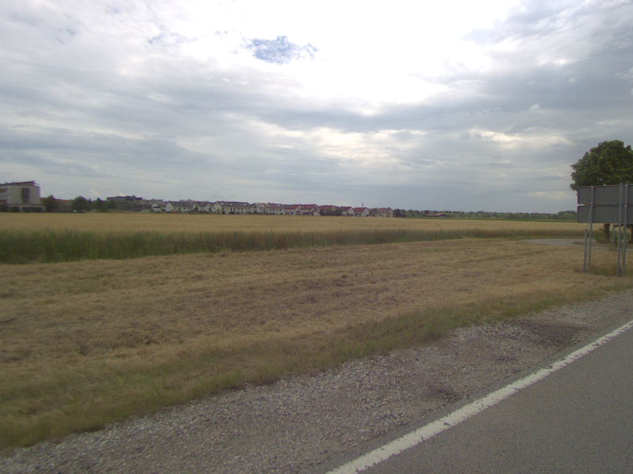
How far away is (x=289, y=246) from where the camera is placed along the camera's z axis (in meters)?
22.0

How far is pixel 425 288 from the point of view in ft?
32.7

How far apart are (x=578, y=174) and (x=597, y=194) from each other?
23.7 meters

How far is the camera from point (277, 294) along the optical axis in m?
9.11

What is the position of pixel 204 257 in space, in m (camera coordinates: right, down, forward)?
(-3.99, 0.70, 16.16)

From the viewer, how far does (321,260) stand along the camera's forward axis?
16.2 metres

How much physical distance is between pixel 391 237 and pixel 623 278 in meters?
18.0

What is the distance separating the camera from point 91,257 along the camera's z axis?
15.8 m

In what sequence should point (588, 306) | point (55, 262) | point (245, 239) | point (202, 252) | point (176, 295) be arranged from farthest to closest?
point (245, 239) > point (202, 252) > point (55, 262) > point (176, 295) > point (588, 306)

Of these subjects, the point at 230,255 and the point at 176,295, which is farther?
the point at 230,255

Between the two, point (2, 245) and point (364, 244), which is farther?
point (364, 244)

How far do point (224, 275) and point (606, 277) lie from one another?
10.9 metres

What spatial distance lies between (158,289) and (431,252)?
13098mm

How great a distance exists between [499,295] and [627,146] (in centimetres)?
3371

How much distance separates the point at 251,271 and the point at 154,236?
21.9 ft

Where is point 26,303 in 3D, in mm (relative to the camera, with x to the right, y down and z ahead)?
(-5023, 1107, 8119)

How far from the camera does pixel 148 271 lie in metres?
12.6

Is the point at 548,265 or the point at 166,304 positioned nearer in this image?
the point at 166,304

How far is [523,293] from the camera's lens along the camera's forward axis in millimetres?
9208

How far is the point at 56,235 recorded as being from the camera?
1603cm

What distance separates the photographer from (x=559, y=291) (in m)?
9.43

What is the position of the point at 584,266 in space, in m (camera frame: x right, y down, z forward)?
(9.38, 0.98, 14.63)

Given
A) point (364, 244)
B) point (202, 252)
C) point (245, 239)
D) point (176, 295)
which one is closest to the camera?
point (176, 295)
